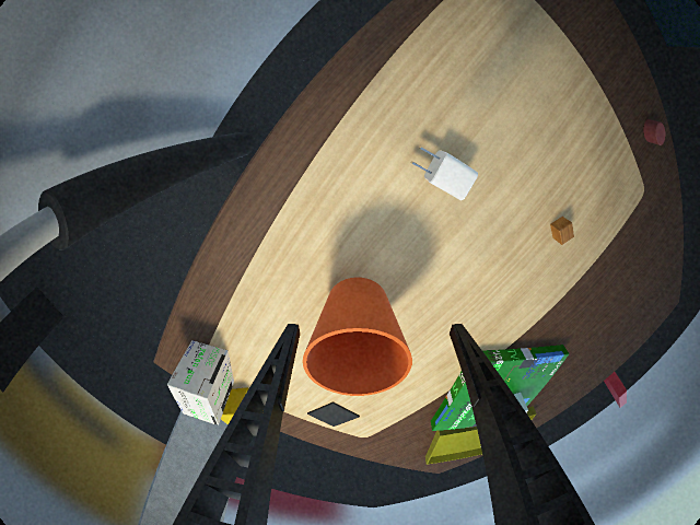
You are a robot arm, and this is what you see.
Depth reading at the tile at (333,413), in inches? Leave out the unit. 14.6
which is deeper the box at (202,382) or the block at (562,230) box
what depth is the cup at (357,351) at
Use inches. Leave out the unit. 9.7
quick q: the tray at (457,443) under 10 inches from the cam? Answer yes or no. No
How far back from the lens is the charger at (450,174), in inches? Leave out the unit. 6.9
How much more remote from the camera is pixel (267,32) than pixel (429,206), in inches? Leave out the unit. 13.7
